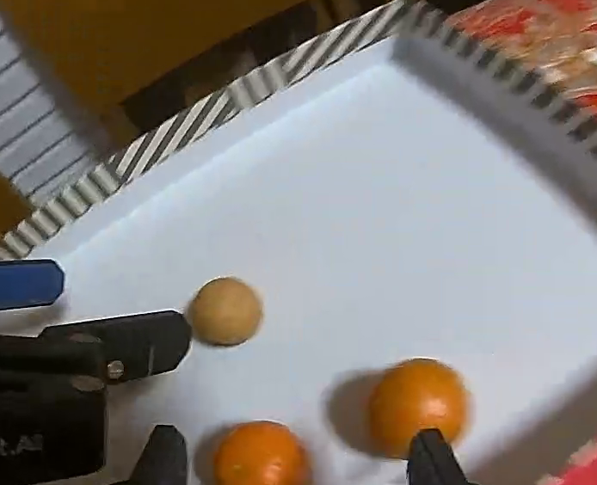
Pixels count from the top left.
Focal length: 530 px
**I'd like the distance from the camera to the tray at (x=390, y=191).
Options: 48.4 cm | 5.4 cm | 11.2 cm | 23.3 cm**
23.3 cm

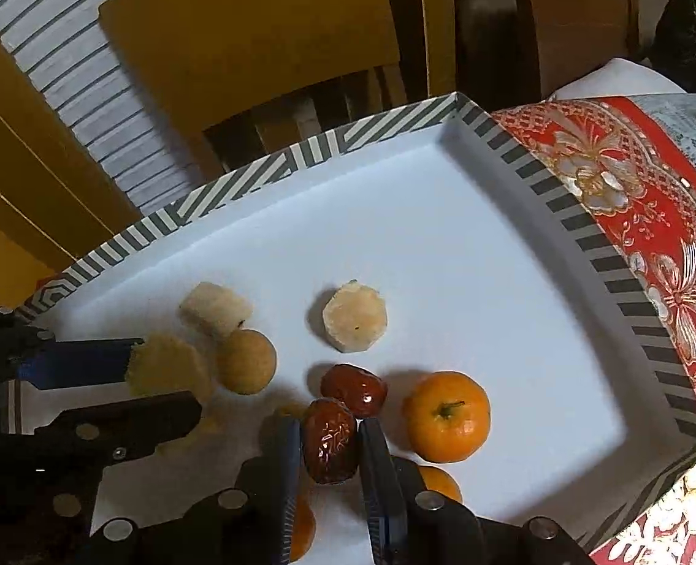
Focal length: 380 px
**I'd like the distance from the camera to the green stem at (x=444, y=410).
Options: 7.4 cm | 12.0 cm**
12.0 cm

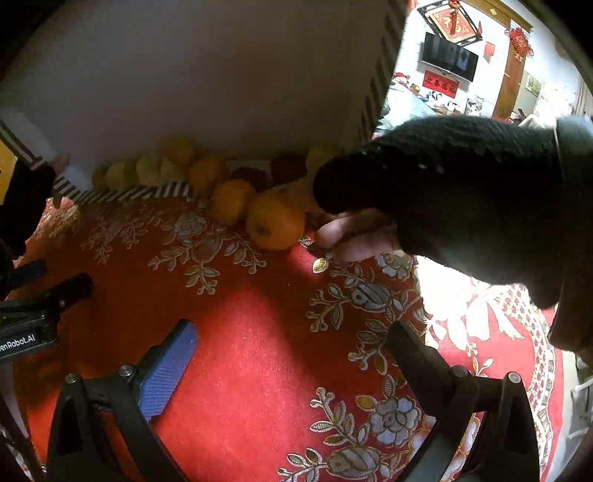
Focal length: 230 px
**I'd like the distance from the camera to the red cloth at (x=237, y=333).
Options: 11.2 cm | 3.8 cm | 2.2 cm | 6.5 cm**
11.2 cm

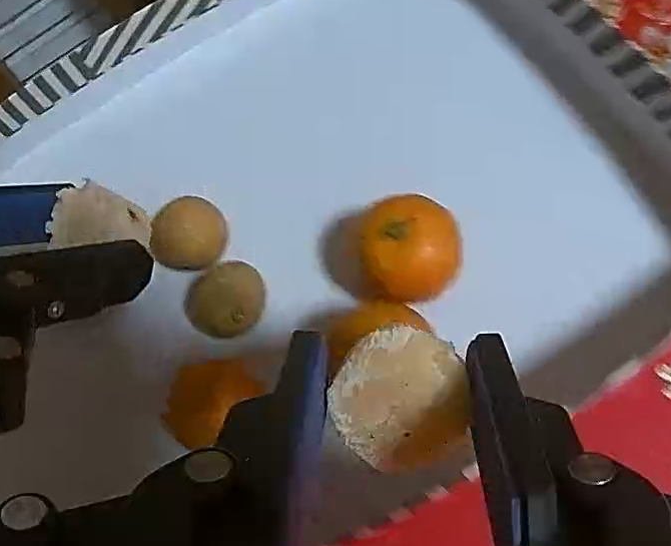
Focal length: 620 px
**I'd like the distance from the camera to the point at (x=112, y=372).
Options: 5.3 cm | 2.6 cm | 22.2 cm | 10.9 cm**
22.2 cm

